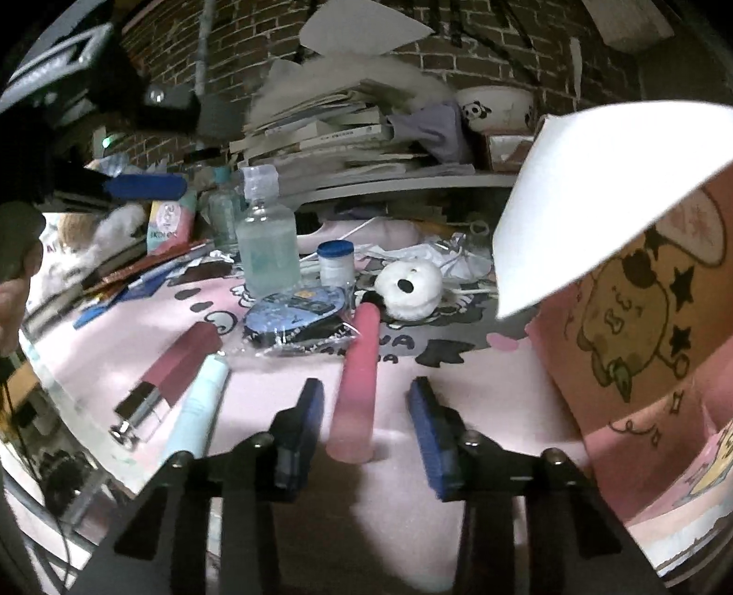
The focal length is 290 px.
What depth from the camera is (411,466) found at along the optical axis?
0.097 metres

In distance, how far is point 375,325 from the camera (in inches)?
6.34

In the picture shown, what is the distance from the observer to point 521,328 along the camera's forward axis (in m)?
0.176

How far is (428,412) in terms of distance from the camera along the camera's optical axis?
91 millimetres

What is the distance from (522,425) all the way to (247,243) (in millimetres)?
209

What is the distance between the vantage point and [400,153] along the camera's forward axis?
11.56 inches

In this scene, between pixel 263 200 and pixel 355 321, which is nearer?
pixel 355 321

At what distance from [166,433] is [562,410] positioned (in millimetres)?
198

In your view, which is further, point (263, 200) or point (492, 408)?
point (263, 200)

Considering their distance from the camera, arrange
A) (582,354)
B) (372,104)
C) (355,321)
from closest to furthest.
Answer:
(582,354), (355,321), (372,104)

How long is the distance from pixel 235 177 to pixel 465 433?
0.458 meters

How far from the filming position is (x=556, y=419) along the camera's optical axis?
10.6 cm

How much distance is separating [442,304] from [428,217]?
0.194m

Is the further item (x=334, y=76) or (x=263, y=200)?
(x=334, y=76)

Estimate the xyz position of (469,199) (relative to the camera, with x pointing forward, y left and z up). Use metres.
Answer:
(0.363, -0.143, 0.137)

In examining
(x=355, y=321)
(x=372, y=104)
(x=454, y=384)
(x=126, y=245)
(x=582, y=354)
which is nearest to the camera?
(x=582, y=354)

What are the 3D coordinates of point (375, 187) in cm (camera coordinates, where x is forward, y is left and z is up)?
(29.5, -1.0, 12.0)

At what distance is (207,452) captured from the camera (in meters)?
0.098

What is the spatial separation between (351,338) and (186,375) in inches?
3.78

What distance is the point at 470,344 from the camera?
16.4 cm

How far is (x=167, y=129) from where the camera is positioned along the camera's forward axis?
69 millimetres

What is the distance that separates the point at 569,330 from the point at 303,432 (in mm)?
135

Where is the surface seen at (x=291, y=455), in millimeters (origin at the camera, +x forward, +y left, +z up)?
(72, 22, -46)
